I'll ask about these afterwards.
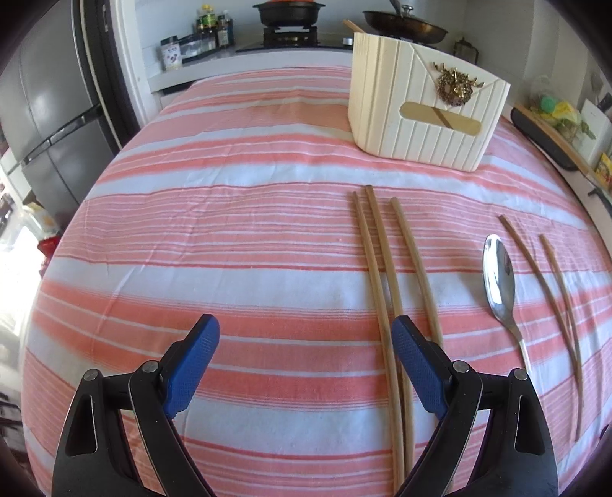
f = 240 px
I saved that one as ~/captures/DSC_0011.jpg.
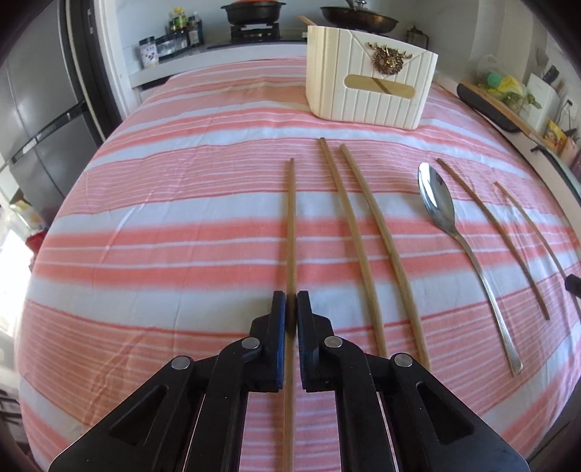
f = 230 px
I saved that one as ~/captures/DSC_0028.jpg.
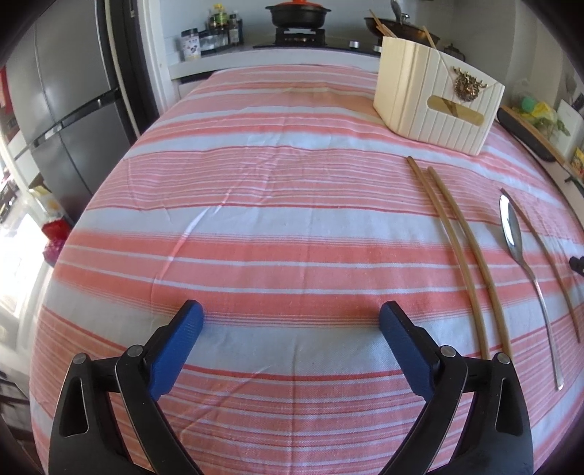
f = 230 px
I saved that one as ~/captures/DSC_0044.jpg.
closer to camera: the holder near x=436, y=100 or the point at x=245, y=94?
The holder near x=436, y=100
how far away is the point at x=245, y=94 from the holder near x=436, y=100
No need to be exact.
284 millimetres
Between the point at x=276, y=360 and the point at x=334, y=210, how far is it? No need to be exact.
103 millimetres
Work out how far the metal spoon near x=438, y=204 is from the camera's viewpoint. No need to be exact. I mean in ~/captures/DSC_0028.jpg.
158 millimetres
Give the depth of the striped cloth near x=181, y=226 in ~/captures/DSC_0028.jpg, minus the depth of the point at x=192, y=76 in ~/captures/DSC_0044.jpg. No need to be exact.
-346 millimetres
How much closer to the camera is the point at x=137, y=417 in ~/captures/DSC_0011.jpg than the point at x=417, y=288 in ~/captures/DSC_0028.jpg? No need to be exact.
87 millimetres
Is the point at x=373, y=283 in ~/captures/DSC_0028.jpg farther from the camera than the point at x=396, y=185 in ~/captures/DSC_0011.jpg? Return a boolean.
False
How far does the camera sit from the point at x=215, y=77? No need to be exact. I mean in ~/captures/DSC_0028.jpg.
398 millimetres
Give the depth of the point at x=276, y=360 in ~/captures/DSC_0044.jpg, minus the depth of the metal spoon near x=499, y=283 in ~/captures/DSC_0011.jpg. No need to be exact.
-24 millimetres
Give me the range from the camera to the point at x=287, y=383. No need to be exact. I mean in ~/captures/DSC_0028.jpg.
98 millimetres
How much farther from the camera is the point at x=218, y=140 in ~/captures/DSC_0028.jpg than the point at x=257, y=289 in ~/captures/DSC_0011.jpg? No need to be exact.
87 millimetres
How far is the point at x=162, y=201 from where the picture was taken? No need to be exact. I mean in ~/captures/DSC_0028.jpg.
171 millimetres
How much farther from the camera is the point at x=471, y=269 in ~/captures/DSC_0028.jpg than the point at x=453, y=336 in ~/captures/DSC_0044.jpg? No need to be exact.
39 millimetres
